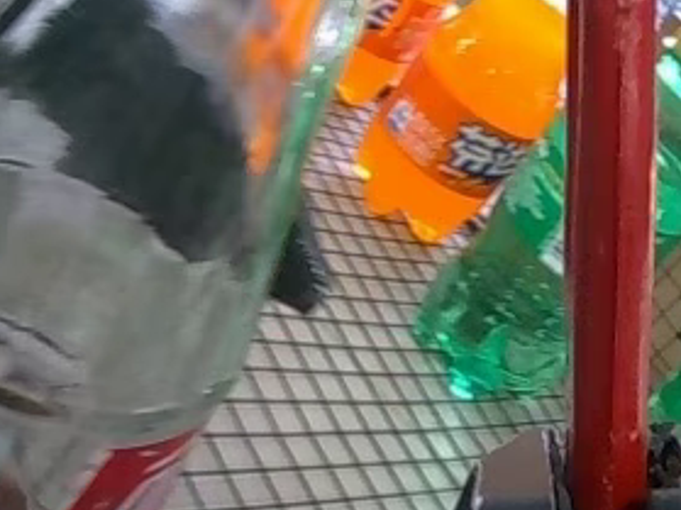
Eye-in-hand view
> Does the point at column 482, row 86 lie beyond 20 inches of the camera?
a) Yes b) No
b
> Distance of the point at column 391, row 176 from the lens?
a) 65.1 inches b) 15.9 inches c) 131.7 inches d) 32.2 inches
b
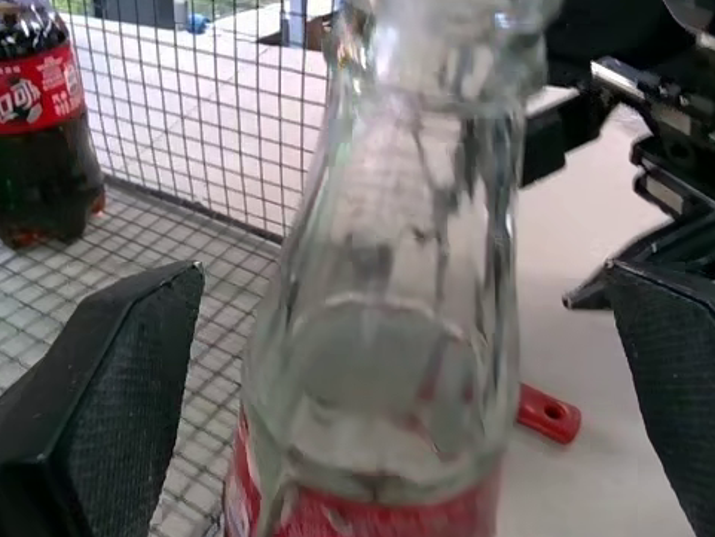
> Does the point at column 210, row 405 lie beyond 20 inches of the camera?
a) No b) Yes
a
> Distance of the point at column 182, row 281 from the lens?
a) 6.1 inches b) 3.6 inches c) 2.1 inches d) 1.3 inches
b
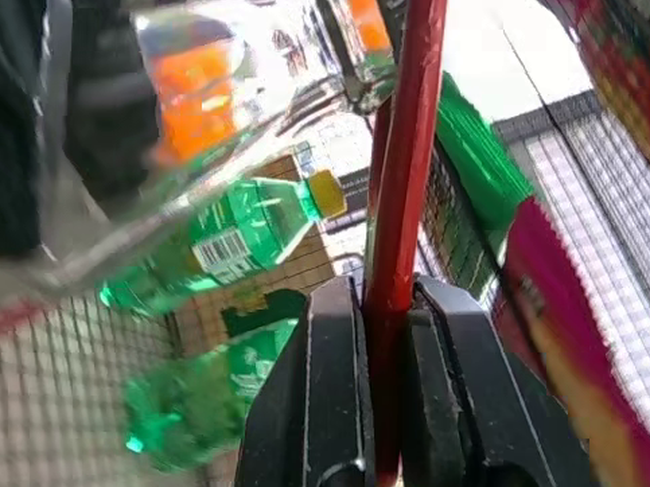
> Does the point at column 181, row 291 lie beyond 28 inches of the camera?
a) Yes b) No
b
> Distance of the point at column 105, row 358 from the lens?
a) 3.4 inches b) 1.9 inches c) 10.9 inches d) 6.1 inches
c
